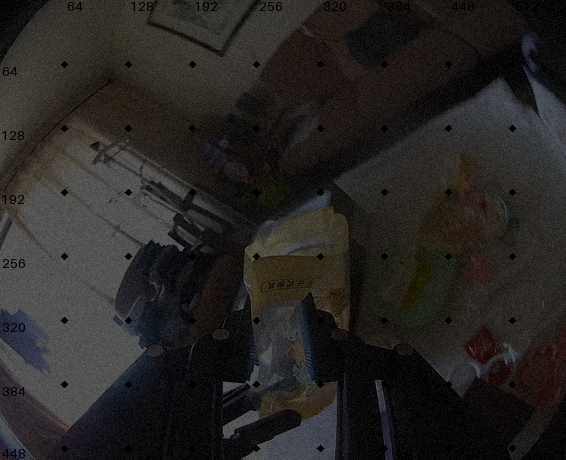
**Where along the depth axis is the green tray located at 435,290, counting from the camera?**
23.3 cm.

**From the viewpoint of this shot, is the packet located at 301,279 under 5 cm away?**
No.

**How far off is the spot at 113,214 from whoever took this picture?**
149.9 cm.

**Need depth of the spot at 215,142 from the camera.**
186.4 cm.

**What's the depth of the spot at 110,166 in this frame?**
108.5 cm.

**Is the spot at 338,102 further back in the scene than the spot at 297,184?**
No.

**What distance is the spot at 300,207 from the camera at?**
46.5 cm.

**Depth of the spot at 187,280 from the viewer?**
113.0 cm.

